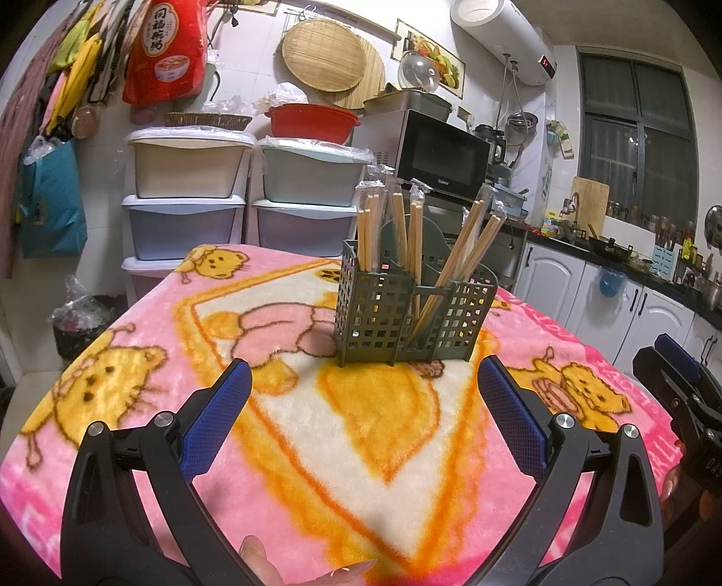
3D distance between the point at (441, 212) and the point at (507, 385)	1620 mm
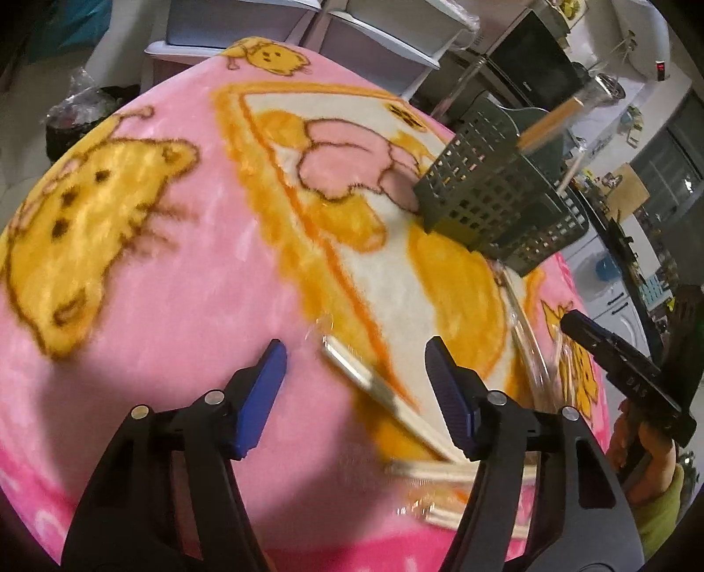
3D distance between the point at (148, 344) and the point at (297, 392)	68 mm
